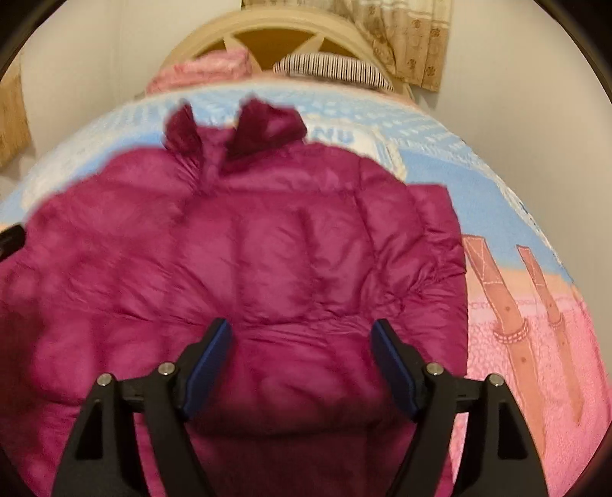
[INFO] point (136, 407) distance from lens: 54 mm
[INFO] striped pillow in frame: True
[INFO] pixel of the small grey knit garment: Not visible
[INFO] depth at point (484, 224): 245 mm
[INFO] farther one between point (203, 429) and the puffer jacket at (244, 267): The puffer jacket at (244, 267)
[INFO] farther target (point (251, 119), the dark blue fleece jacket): Not in frame
